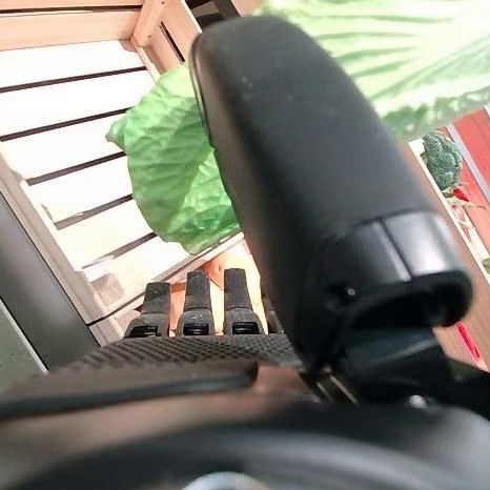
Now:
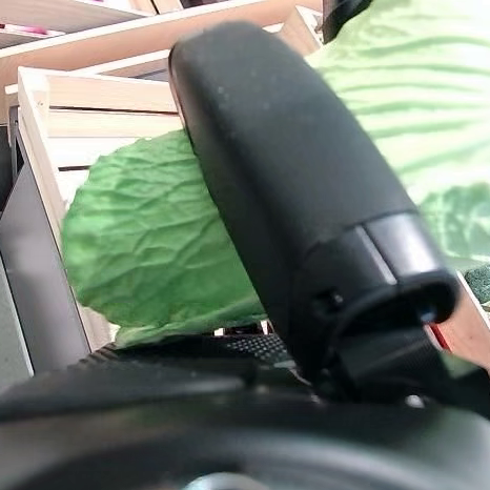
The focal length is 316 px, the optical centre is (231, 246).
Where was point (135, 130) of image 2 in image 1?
[56, 36]
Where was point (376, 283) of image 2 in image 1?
moved
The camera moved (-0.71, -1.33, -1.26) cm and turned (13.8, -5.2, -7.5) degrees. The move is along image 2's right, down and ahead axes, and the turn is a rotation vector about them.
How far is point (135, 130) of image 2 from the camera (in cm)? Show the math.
In image 1: (56, 36)
Lens distortion: small
With the camera's turn undone = (56, 36) rotated by (-13.8, 5.2, 7.5) degrees = (129, 122)
Shift in y = 122 - 130 = -8 px, too small to triangulate
Depth ≈ 60.2 cm
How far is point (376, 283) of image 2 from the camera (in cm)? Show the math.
In image 1: it moved, so can't triangulate
Depth ≈ 5.2 cm
